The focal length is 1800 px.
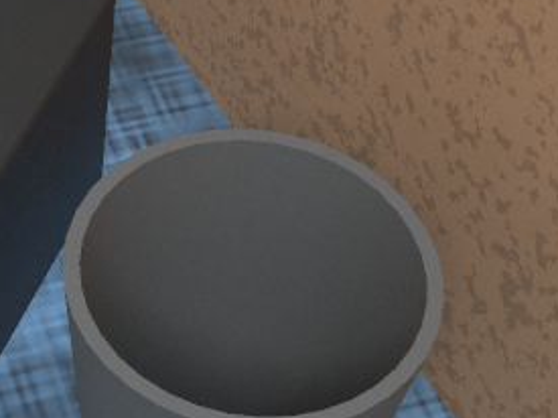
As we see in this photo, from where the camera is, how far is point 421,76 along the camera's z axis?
0.38 m

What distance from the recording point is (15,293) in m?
0.41

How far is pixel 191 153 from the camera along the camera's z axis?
340mm

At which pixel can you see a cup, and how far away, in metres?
(242, 327), 0.377 metres

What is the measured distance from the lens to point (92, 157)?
438 mm

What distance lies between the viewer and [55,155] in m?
0.40
